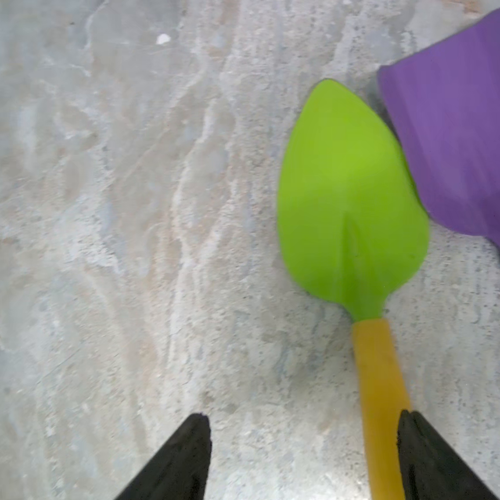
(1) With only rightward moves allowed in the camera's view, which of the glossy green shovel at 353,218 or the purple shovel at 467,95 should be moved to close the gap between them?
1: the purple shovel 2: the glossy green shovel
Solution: 2: the glossy green shovel
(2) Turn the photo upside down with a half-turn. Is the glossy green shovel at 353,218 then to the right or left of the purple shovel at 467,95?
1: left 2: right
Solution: 2: right
